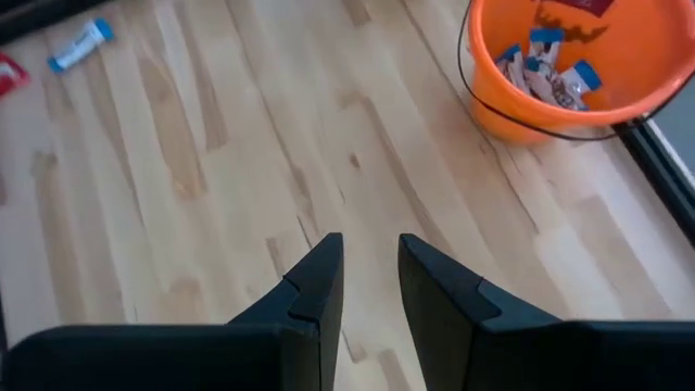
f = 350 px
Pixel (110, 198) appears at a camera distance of 43.1 cm.
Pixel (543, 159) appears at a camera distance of 38.7 cm.
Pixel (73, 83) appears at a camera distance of 47.7 cm.
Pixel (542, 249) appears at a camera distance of 36.6 cm.
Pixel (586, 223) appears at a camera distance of 36.7 cm.
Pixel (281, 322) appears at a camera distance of 5.8 cm.
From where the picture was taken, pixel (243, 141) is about 43.0 cm away.
